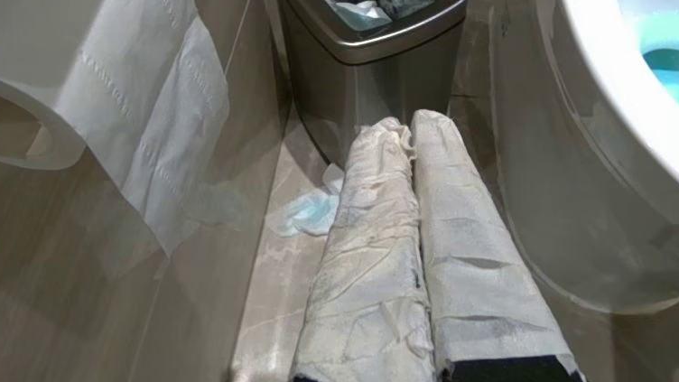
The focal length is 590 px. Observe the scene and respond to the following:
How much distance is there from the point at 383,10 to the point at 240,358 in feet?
1.654

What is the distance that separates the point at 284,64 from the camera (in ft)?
2.888

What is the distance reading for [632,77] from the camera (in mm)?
424

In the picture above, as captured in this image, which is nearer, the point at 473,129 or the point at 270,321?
the point at 270,321

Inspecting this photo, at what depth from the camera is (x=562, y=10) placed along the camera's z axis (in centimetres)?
46.9

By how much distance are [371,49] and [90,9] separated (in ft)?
1.415

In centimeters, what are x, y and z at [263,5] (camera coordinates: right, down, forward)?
(-9.4, -23.1, 72.6)

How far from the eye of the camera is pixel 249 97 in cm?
72.2

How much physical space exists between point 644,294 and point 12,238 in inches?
25.84

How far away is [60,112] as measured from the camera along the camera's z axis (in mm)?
197

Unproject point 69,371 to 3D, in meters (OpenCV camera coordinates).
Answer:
(-0.177, 0.118, 0.394)

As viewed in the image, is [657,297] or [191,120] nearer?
[191,120]

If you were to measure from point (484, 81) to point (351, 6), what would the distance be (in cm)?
26.9

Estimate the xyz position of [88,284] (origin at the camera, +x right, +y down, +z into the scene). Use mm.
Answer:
(-170, 63, 403)

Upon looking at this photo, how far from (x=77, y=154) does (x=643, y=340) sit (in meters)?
0.732

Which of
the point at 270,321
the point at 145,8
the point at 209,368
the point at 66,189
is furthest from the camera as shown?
the point at 270,321

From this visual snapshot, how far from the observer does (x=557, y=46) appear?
1.578 ft

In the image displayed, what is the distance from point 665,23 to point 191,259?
0.566 m

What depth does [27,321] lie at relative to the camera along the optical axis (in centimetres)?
34.4

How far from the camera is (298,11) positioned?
677mm

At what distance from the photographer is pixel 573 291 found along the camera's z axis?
0.754m

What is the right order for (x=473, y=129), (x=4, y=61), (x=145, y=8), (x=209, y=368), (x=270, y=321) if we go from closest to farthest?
(x=4, y=61) → (x=145, y=8) → (x=209, y=368) → (x=270, y=321) → (x=473, y=129)
